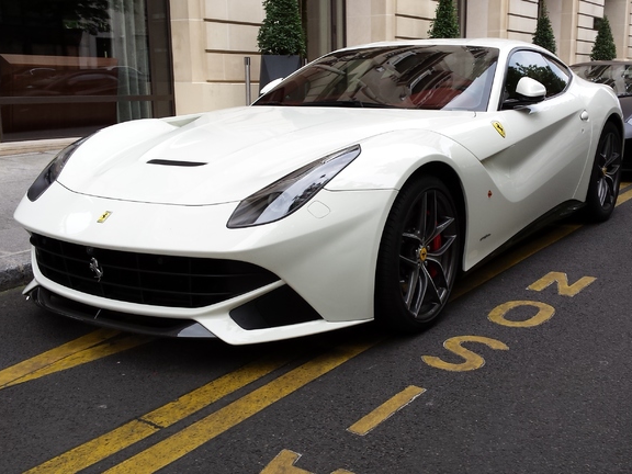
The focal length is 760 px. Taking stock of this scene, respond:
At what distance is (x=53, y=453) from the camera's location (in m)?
2.51

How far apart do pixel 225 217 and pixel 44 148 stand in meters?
7.42

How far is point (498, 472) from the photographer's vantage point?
2.35 meters

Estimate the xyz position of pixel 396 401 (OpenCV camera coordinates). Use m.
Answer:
(0.30, 0.61, 2.85)

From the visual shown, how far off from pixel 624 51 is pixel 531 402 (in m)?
29.3

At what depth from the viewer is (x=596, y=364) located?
3.17 meters

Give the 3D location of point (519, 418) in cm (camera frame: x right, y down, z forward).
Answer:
(72, 64, 269)

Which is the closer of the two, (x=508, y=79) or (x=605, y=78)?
(x=508, y=79)

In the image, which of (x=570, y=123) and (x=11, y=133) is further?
(x=11, y=133)

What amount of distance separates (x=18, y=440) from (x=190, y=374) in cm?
73

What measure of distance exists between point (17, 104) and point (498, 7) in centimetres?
1336

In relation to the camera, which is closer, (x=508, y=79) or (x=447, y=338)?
(x=447, y=338)

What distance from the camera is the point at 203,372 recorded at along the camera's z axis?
3.14m

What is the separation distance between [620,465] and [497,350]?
101 cm

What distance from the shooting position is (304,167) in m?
3.18

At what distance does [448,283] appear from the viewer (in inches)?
147

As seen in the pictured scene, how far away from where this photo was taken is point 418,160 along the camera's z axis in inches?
133

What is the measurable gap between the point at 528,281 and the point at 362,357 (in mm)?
1541

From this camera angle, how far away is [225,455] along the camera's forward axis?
2.46m

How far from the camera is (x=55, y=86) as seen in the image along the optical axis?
10.1 metres

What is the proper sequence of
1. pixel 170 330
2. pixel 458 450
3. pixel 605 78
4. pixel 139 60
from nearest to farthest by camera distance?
pixel 458 450, pixel 170 330, pixel 605 78, pixel 139 60

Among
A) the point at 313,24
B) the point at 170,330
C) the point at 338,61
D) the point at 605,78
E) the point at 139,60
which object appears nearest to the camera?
the point at 170,330

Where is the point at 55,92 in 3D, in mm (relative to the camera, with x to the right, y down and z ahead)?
(-3423, -1896, 10071)
